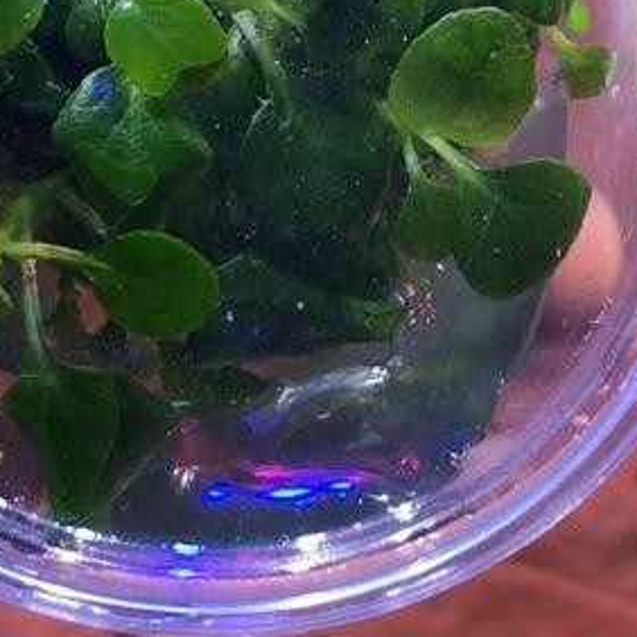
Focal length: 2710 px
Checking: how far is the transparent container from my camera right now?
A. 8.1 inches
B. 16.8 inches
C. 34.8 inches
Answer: A
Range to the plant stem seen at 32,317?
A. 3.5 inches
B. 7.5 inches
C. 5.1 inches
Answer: B
